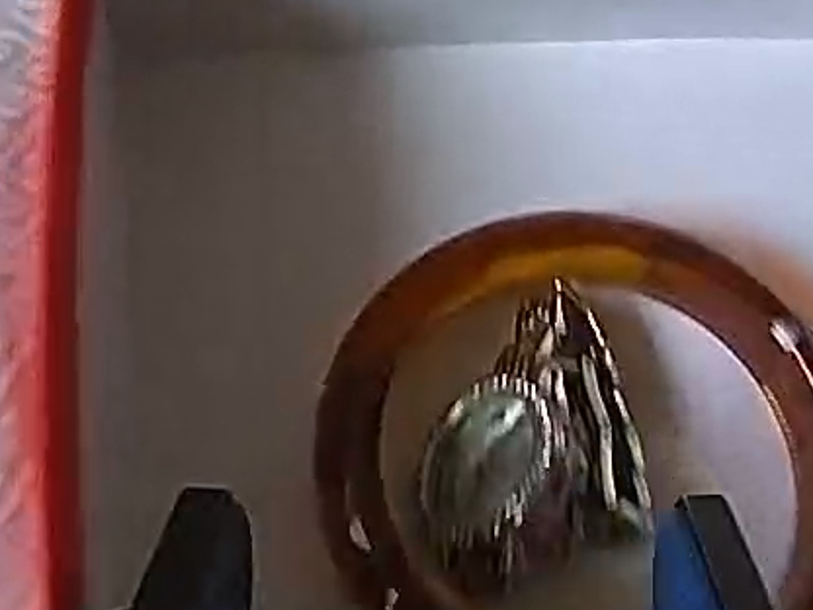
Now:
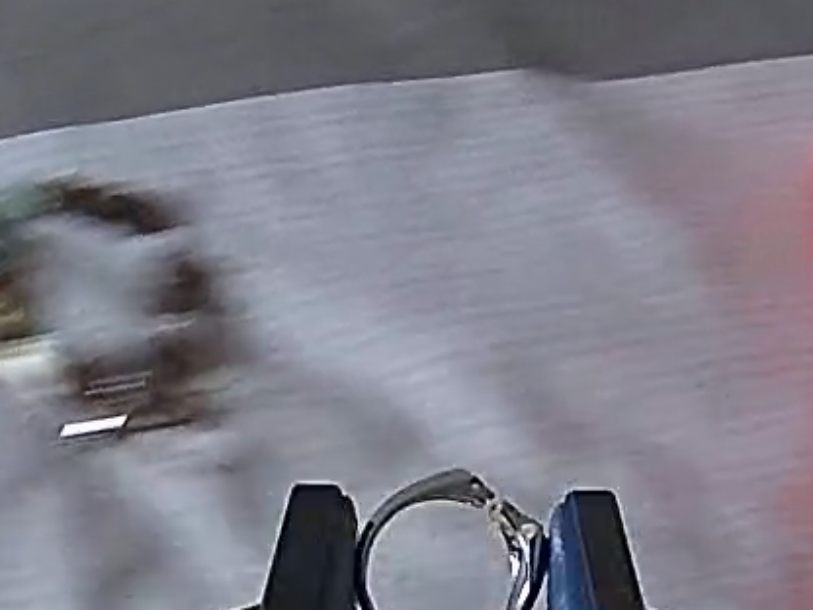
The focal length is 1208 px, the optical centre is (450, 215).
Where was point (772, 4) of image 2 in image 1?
out of view
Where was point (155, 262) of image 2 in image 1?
out of view
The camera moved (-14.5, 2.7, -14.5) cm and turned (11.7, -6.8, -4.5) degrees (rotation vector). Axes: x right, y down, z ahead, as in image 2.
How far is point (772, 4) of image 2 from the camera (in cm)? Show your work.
Match in image 1: out of view, so can't triangulate
Depth ≈ 37.2 cm
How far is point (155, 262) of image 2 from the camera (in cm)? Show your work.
Match in image 1: out of view, so can't triangulate
Depth ≈ 27.7 cm
